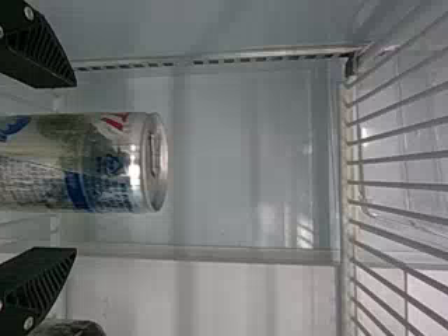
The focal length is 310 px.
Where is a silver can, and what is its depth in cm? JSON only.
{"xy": [58, 163], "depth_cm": 14.0}
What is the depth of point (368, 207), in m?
0.233
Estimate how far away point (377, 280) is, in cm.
22.8
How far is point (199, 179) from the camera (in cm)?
30.6
